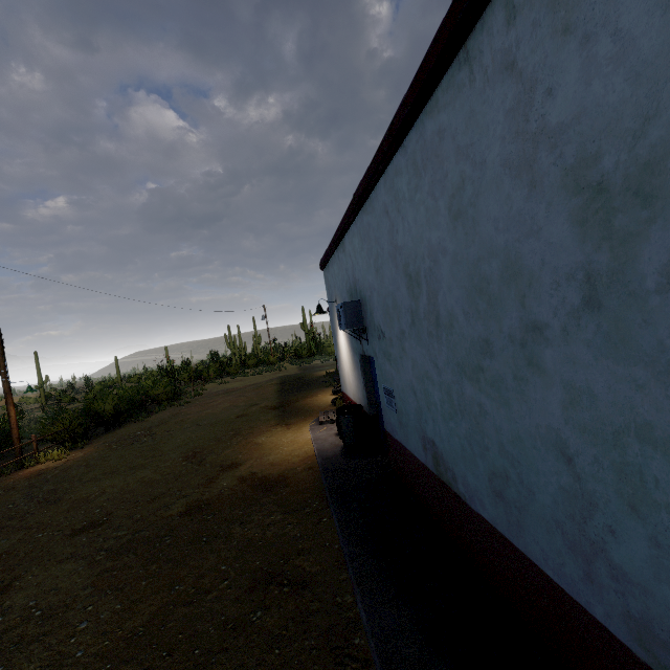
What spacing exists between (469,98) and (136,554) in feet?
22.5

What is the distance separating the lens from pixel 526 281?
7.41ft

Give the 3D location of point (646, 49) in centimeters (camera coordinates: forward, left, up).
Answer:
(139, -129, 119)

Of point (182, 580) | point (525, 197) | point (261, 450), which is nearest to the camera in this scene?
point (525, 197)

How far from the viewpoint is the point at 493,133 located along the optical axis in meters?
2.34

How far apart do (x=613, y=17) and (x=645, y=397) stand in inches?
68.4

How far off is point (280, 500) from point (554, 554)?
463 cm

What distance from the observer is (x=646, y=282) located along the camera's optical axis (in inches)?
60.3

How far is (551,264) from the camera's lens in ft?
6.68

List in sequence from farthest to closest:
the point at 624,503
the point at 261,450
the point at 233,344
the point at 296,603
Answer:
1. the point at 233,344
2. the point at 261,450
3. the point at 296,603
4. the point at 624,503

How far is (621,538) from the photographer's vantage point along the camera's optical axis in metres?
1.86

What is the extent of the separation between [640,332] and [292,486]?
20.2 feet

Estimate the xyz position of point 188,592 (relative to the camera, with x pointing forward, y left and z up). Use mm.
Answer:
(4082, 1780, -3132)

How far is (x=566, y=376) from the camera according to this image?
6.73 feet

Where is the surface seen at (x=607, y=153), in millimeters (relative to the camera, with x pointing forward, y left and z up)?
(1609, -1310, 873)

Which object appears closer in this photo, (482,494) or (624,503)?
(624,503)

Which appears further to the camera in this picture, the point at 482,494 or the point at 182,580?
the point at 182,580

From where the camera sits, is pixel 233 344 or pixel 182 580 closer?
pixel 182 580

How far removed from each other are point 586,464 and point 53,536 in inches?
320

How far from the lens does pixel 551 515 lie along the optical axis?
93.6 inches

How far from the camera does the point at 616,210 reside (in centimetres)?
161

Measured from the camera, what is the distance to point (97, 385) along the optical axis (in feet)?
217

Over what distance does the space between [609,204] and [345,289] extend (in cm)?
647
